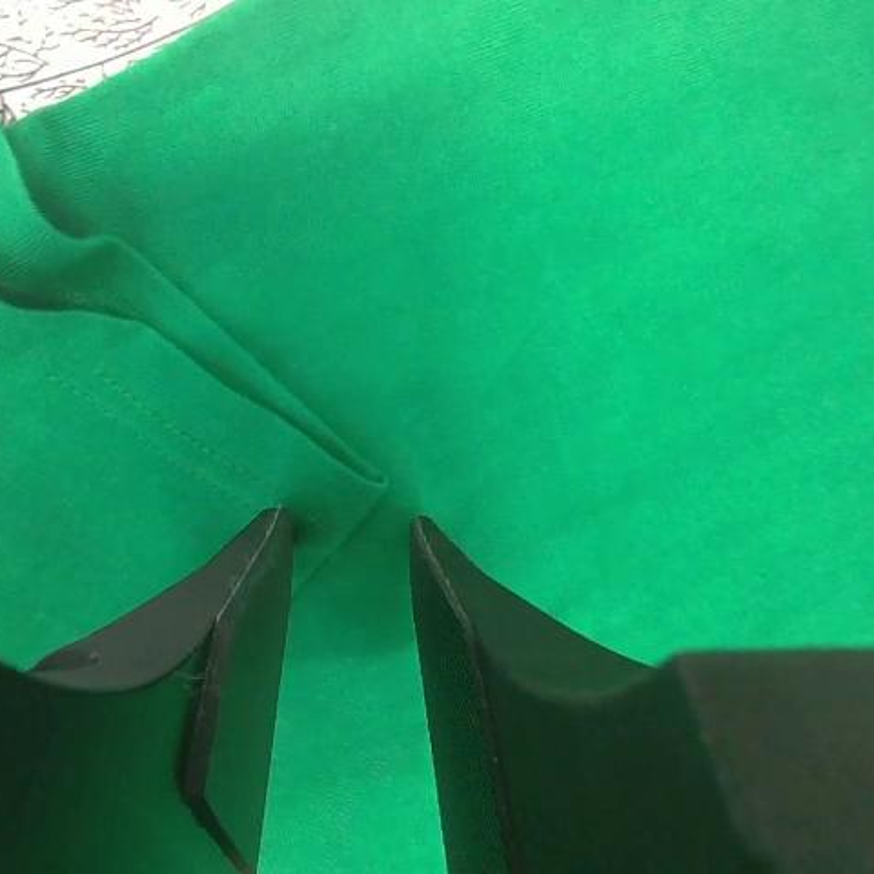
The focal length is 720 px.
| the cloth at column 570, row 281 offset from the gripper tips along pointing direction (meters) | 0.03 |
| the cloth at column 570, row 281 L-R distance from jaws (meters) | right 0.04 |
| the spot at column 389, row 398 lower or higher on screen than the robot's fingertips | higher |
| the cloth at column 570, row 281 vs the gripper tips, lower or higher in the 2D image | higher |
